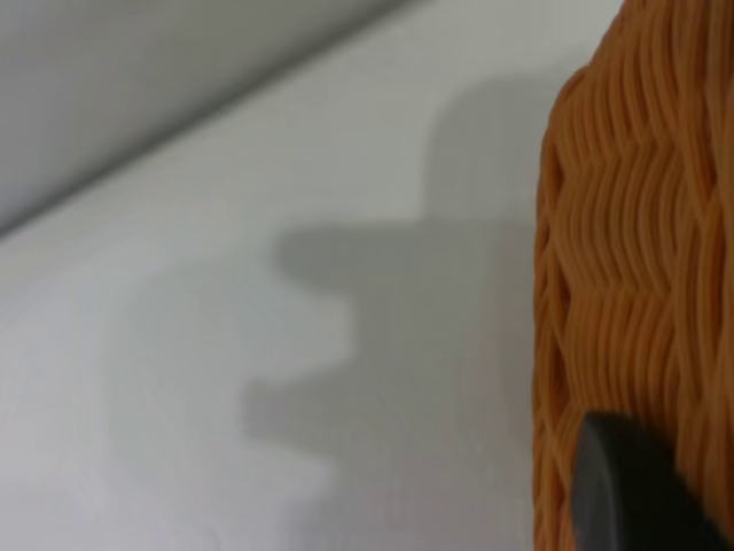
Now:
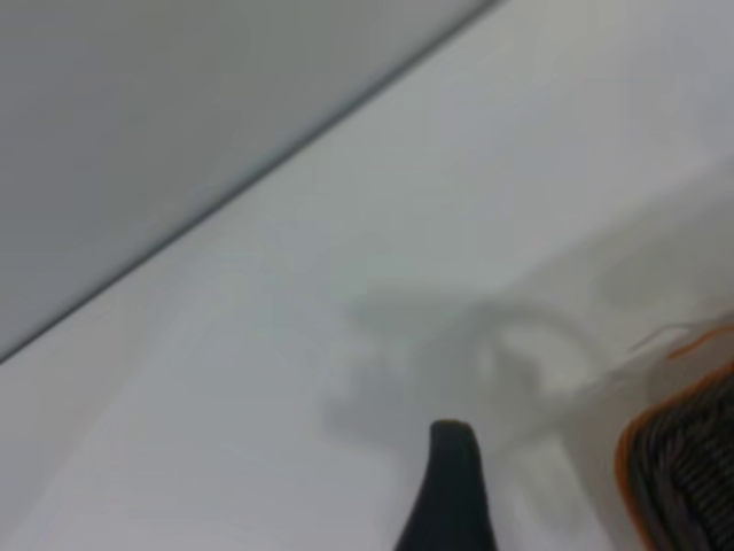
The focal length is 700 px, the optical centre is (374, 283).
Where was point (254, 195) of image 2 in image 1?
[144, 186]
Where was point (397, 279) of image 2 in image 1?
[366, 332]
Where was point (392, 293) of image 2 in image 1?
[358, 354]
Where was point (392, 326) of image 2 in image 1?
[355, 406]
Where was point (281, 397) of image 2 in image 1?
[173, 511]
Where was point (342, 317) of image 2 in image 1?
[277, 387]
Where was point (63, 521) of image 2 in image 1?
out of view
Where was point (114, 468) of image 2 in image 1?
out of view
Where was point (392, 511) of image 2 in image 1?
out of view
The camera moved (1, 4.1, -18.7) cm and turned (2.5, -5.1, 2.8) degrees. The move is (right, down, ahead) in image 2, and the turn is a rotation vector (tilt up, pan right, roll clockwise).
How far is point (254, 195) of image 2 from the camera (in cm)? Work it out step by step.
In image 1: (144, 186)
Lens distortion: small
Corrected for the turn = (144, 186) rotated by (-2.5, 5.1, -2.8) degrees = (209, 228)
Shift in x = 209 − 254 = -45 px
Pixels from centre = 209 − 374 = -165 px
Depth = (focal length × move right − pixels from centre × move ahead) / shift = (700 × 1 − (-165) × (-18.7)) / (-45) = (700 − 3085.5) / (-45) = -2385.5 / (-45) = 53.0 cm
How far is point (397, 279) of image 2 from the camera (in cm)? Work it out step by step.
In image 1: (366, 332)
Lens distortion: small
Corrected for the turn = (366, 332) rotated by (-2.5, 5.1, -2.8) degrees = (432, 362)
Shift in y = 362 − 279 = 83 px
Pixels from centre = 362 − 283 = 79 px
Depth = (focal length × move down − pixels from centre × move ahead) / shift = (700 × 4.1 − 79 × (-18.7)) / 83 = (2870 − (-1477.3)) / 83 = 4347.3 / 83 = 52.4 cm
